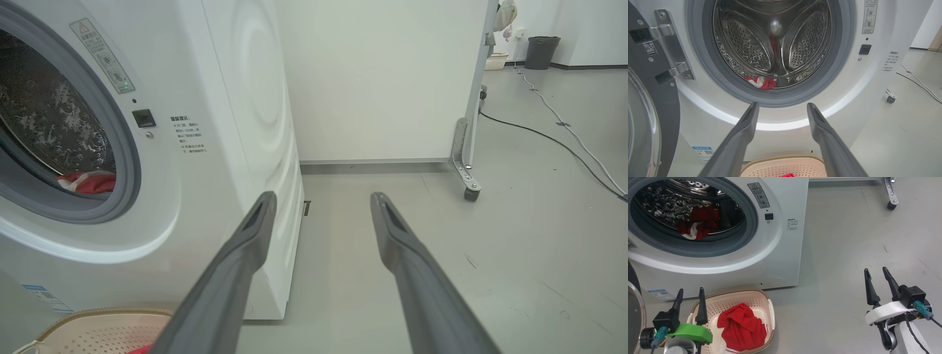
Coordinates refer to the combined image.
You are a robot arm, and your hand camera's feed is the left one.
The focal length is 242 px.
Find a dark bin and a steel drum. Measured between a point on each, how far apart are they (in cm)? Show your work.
Dark bin: pixel (542, 51), depth ≈ 215.7 cm
Steel drum: pixel (58, 118), depth ≈ 53.0 cm
Gap across the image ≈ 293.2 cm
Depth gap = 215.7 − 53.0 = 162.7 cm
Total distance = √(gap across the image² + depth gap²) = √(293.2² + 162.7²) = 335.3 cm
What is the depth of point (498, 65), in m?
2.345
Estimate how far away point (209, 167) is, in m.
0.290
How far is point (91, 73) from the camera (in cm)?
25.3
